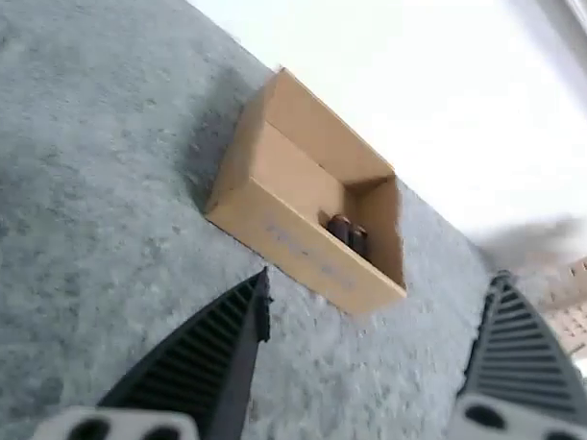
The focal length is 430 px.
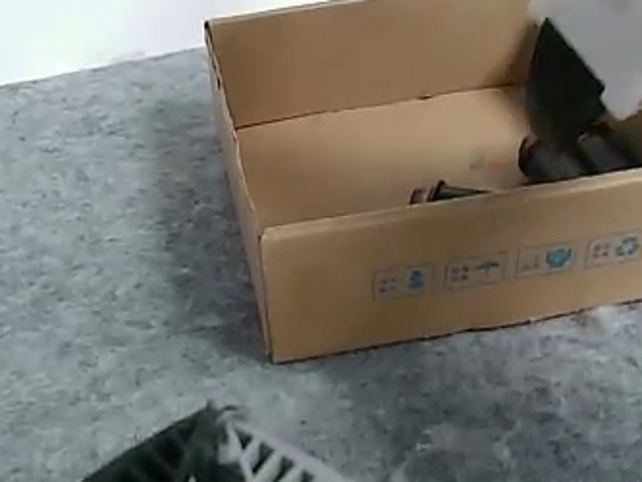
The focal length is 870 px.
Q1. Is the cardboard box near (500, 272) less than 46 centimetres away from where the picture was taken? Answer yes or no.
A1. Yes.

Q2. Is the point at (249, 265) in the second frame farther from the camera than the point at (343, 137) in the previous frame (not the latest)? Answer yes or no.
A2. No.

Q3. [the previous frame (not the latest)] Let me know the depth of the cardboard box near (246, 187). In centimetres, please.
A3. 26.3 centimetres.

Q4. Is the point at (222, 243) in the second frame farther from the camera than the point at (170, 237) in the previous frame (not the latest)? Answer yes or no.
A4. Yes.

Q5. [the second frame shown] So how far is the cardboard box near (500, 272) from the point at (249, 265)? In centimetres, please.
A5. 8.3 centimetres.

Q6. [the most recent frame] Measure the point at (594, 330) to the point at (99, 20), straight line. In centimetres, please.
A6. 28.5 centimetres.

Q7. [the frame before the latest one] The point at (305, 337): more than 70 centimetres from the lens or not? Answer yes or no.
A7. No.

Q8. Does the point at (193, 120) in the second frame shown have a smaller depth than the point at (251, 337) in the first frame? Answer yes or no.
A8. No.

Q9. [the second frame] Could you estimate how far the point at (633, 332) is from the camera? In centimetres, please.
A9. 27.9 centimetres.

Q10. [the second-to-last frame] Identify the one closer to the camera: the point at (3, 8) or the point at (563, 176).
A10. The point at (3, 8).

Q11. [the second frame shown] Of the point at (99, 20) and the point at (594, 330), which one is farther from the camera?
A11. The point at (99, 20).

